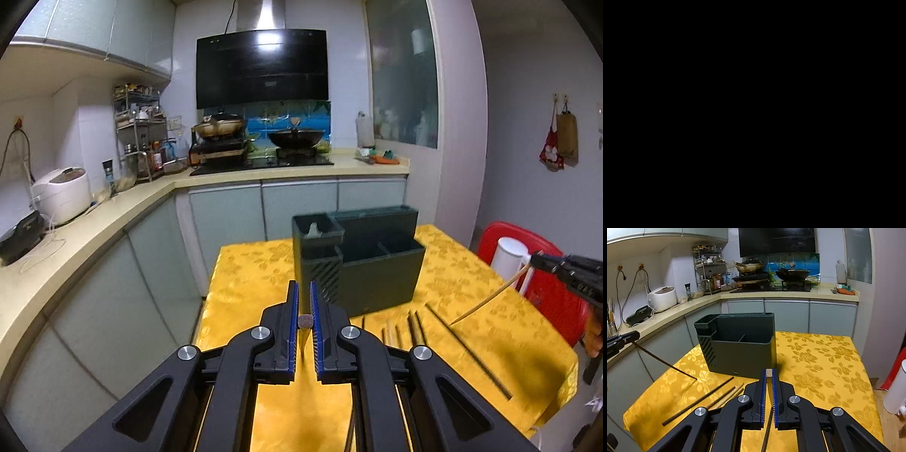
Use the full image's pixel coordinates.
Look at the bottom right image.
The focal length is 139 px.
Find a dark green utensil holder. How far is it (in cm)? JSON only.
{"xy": [739, 344], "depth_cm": 32.6}
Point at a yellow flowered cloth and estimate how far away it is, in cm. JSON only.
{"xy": [819, 362], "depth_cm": 40.9}
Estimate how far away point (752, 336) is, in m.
0.359
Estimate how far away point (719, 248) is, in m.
1.407
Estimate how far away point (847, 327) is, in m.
0.976
